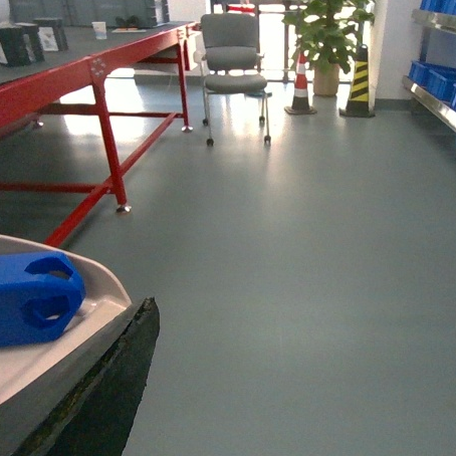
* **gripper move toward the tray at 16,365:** 7.0 inches to the left, 5.1 inches down, 3.5 inches forward.
